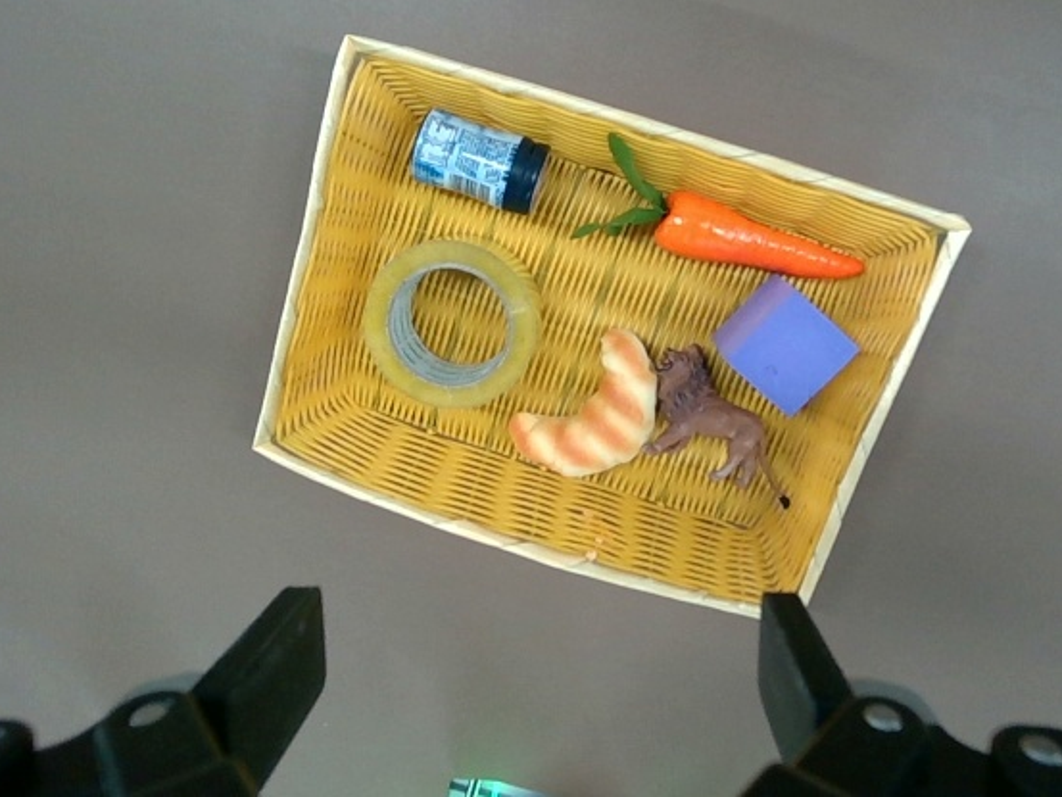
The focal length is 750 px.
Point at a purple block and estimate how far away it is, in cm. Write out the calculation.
Location: (778, 340)
Opposite edges: (743, 304), (823, 384)
Apparent span = √((823 - 743)² + (384 - 304)²) = 113 px
Actual span ≈ 7.3 cm
Distance = focal length · actual span / apparent span = 750 · 7.3 / 113 = 48.5 cm
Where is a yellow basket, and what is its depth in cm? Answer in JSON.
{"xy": [651, 527], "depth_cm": 53.5}
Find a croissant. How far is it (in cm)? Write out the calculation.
Location: (582, 442)
Opposite edges: (542, 463), (650, 367)
Apparent span = √((650 - 542)² + (463 - 367)²) = 144 px
Actual span ≈ 10.1 cm
Distance = focal length · actual span / apparent span = 750 · 10.1 / 144 = 52.6 cm
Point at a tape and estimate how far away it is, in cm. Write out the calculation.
Location: (436, 383)
Opposite edges: (363, 323), (538, 323)
Apparent span = 538 - 363 = 175 px
Actual span ≈ 11.3 cm
Distance = focal length · actual span / apparent span = 750 · 11.3 / 175 = 48.4 cm
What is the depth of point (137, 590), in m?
0.591
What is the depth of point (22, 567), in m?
0.591
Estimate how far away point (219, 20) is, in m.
0.495
